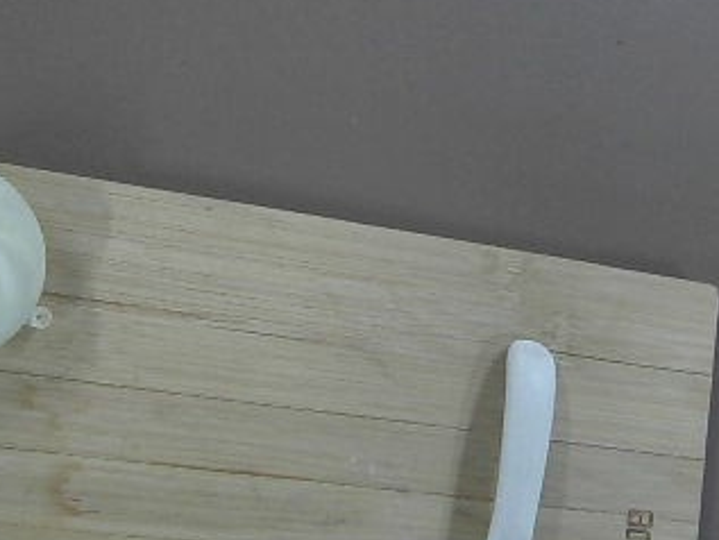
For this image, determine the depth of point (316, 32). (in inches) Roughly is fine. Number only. 15
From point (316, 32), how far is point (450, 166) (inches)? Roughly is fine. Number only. 3
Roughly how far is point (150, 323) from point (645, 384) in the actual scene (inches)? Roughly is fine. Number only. 7
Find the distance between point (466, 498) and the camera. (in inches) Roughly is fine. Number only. 14
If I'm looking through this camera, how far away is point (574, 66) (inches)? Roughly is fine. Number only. 15
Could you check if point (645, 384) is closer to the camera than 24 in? Yes
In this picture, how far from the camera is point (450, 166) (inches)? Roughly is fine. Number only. 15
